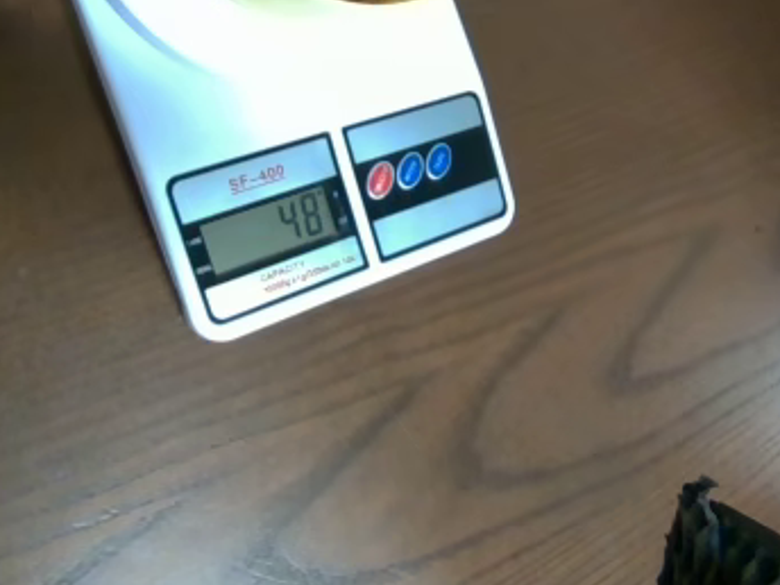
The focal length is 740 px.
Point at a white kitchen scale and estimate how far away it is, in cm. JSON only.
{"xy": [307, 125], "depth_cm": 28.2}
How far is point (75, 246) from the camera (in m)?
0.266
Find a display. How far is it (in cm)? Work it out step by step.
Pixel: (252, 236)
Endpoints: (210, 250), (328, 210)
Apparent size = √((328 − 210)² + (250 − 210)²) = 125 px
Real size ≈ 4.9 cm
Depth = focal length × real size / apparent size = 740 × 4.9 / 125 = 29.0 cm
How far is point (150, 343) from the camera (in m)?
0.273
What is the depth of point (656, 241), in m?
0.375
